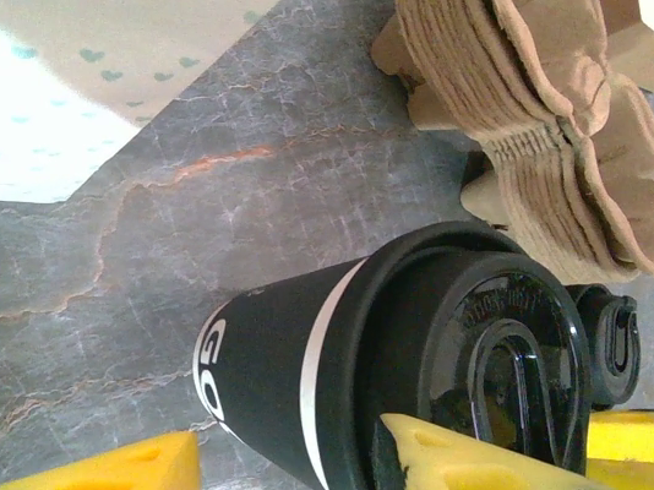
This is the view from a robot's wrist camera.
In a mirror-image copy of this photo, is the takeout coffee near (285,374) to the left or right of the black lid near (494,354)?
right
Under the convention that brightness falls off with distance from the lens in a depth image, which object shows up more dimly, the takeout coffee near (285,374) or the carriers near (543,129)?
the carriers
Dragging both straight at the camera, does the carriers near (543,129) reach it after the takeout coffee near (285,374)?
yes
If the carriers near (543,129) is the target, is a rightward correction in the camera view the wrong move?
no
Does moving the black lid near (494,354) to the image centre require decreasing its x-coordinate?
yes
